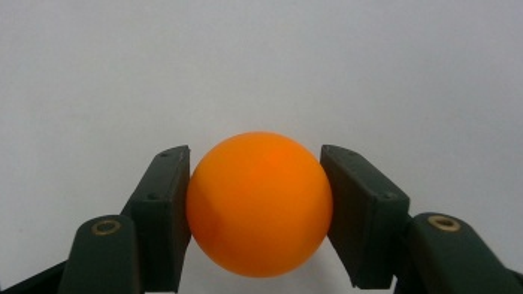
the orange ball near <257, 190> width estimate	41 millimetres.
